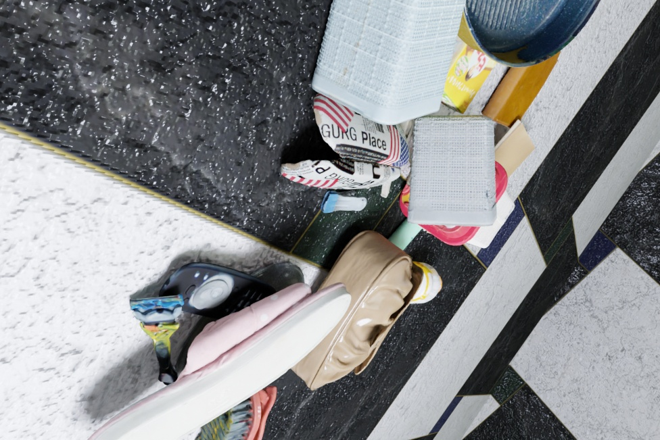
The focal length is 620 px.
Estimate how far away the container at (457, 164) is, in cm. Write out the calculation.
Opposite edges: (451, 116), (451, 226)
Actual size ≈ 12.0 cm
Size in pixels = 226 - 116 = 110 px
Distance = focal length · actual size / size in pixels = 620 · 12.0 / 110 = 67.6 cm
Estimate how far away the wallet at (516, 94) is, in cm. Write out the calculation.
Opposite edges: (555, 55), (510, 126)
Actual size ≈ 12.0 cm
Size in pixels = √((555 - 510)² + (126 - 55)²) = 84 px
Distance = focal length · actual size / size in pixels = 620 · 12.0 / 84 = 88.6 cm
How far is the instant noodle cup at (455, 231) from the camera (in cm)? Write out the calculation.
Opposite edges: (399, 206), (508, 178)
Actual size ≈ 14.5 cm
Size in pixels = √((508 - 399)² + (206 - 178)²) = 113 px
Distance = focal length · actual size / size in pixels = 620 · 14.5 / 113 = 79.6 cm
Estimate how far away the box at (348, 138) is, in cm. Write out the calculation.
Opposite edges: (314, 115), (409, 155)
Actual size ≈ 10.1 cm
Size in pixels = √((409 - 314)² + (155 - 115)²) = 103 px
Distance = focal length · actual size / size in pixels = 620 · 10.1 / 103 = 60.8 cm
